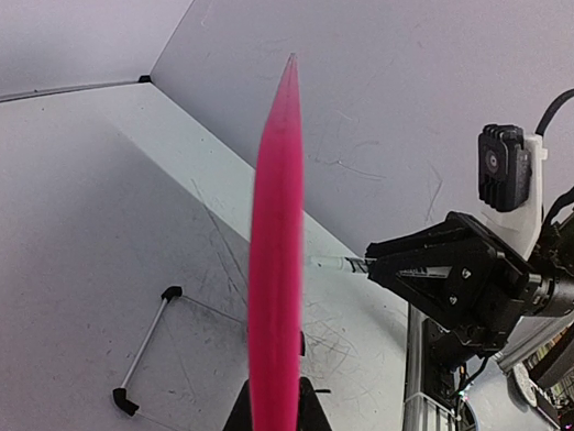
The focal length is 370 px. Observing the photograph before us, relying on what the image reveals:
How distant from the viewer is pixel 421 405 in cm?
47.4

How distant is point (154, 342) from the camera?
1.070 ft

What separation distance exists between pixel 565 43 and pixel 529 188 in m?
0.517

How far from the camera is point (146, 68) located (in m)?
0.748

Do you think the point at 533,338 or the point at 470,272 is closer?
the point at 470,272

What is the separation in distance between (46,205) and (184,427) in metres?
0.268

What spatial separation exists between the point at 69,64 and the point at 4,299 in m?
0.449

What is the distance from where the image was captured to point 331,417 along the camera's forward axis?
388mm

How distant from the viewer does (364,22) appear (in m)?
0.606

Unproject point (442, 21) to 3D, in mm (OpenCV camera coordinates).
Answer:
(276, -338, 560)

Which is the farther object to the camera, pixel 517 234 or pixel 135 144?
pixel 135 144

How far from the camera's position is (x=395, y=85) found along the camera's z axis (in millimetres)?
626

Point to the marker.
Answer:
(339,264)

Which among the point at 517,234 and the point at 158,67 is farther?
the point at 158,67

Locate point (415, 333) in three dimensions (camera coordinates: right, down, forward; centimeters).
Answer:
(22.8, 21.1, 62.1)

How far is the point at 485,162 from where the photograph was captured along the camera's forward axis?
0.233m

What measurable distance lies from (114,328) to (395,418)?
37.3cm

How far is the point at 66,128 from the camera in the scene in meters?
0.457
